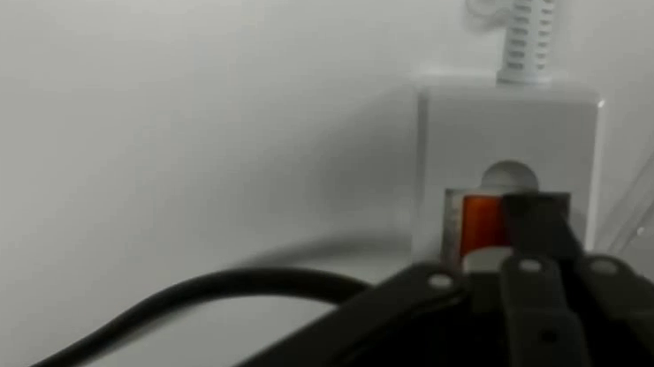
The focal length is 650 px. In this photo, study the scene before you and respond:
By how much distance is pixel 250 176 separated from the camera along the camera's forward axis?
210 millimetres

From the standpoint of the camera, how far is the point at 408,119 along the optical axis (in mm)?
199

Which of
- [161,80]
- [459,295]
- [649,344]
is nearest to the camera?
[649,344]

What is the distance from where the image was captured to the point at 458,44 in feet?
0.629

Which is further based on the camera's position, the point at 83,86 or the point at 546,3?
the point at 83,86

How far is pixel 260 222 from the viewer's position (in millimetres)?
214

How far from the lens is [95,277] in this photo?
22.5cm

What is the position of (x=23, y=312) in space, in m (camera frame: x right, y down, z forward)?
(-0.099, 0.043, 0.231)

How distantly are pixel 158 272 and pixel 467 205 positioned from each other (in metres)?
0.107

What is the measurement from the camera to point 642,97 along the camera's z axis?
0.189 meters

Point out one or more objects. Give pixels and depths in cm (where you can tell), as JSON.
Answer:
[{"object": "black wire", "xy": [110, 333]}, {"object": "switch", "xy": [482, 225], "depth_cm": 17.2}]

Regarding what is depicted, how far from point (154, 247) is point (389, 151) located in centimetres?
8.3

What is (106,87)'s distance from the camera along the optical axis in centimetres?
20.8

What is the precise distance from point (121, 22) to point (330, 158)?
7.4 cm

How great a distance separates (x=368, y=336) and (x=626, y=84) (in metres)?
0.132

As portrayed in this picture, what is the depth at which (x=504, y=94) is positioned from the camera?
0.557 feet

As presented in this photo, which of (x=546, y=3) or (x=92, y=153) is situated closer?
(x=546, y=3)

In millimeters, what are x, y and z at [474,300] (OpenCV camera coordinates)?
(28, 23, 122)
